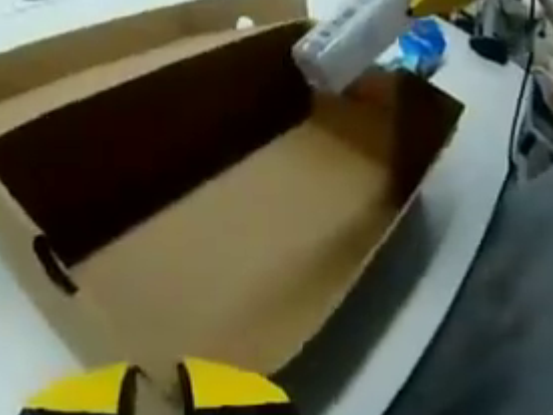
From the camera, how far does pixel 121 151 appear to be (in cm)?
24.7

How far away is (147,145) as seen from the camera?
264mm

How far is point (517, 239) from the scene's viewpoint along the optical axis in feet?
1.137

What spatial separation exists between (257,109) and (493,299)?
25.0cm

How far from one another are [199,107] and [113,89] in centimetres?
7.8

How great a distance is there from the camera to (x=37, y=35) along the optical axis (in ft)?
1.286

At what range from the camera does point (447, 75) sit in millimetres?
583

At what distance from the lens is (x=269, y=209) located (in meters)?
0.298

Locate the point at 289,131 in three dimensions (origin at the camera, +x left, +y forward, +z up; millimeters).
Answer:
(-13, 369, 66)

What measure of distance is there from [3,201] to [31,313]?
0.085 metres

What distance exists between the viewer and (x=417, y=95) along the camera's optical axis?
0.316 meters

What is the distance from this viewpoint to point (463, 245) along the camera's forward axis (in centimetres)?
33.5

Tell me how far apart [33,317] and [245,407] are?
0.551 ft

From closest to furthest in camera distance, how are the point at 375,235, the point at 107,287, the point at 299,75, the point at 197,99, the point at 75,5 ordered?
the point at 107,287
the point at 197,99
the point at 375,235
the point at 299,75
the point at 75,5

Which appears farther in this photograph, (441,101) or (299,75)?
(299,75)

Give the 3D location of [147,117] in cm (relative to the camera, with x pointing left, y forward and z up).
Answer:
(8.0, 25.1, 5.7)

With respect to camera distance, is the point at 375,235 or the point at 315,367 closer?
the point at 315,367

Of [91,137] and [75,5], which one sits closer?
[91,137]

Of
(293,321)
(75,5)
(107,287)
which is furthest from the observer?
(75,5)

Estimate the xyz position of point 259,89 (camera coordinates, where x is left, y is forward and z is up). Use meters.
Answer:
(0.012, 0.334, 0.095)

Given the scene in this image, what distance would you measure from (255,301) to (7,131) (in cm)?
16.7

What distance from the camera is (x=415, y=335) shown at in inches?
10.33

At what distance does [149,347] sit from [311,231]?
0.454ft
